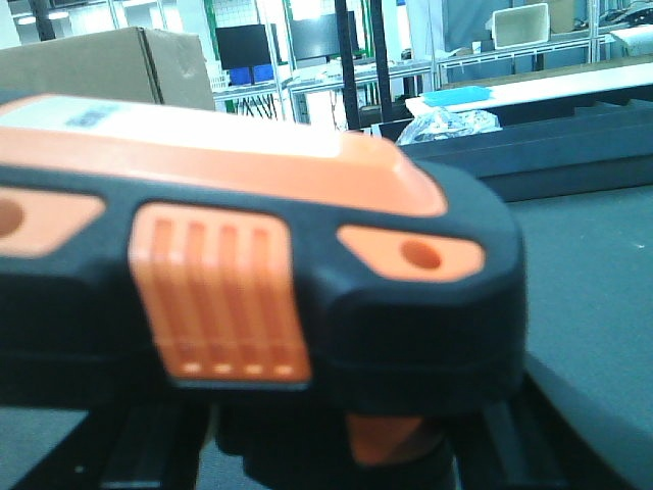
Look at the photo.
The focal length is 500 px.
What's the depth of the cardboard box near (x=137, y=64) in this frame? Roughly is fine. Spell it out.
Seventy centimetres
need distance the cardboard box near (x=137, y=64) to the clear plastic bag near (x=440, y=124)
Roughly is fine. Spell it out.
Ninety-four centimetres
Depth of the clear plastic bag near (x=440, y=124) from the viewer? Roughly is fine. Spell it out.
One hundred forty-four centimetres
